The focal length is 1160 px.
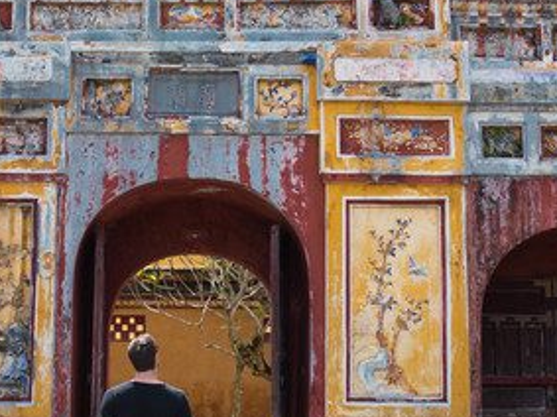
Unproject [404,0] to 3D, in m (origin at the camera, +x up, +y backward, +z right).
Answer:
(1.96, -11.05, 1.18)

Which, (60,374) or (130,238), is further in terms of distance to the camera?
(130,238)

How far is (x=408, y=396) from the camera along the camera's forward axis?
10271mm

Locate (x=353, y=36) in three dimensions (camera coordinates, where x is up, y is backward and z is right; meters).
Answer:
(1.60, -10.83, 0.69)

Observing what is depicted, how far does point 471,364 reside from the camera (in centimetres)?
1041

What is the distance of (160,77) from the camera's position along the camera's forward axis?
1066 cm

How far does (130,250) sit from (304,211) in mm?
2632

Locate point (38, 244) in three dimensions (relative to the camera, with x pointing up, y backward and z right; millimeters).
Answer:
(-325, -10256, -2146)

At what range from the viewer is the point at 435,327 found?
1038 cm

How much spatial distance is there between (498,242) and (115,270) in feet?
13.3

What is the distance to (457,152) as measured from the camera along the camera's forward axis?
10592 millimetres

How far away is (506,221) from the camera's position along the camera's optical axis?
1080cm

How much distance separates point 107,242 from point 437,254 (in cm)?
361

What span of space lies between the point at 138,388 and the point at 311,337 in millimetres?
4159

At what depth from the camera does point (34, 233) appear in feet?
33.7

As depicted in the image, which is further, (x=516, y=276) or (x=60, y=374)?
(x=516, y=276)

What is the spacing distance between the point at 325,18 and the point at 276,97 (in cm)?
99

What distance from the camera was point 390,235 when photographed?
10472 millimetres

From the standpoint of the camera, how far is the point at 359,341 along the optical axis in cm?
1032

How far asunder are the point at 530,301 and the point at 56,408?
5095mm
